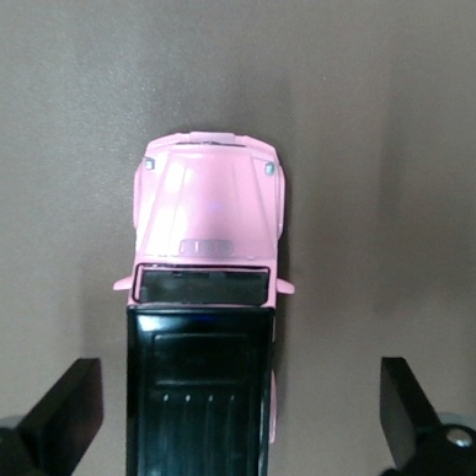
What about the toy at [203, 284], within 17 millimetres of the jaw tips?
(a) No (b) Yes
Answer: (a)
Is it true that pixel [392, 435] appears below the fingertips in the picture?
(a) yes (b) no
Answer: (a)
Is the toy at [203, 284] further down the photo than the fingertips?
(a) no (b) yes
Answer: (a)
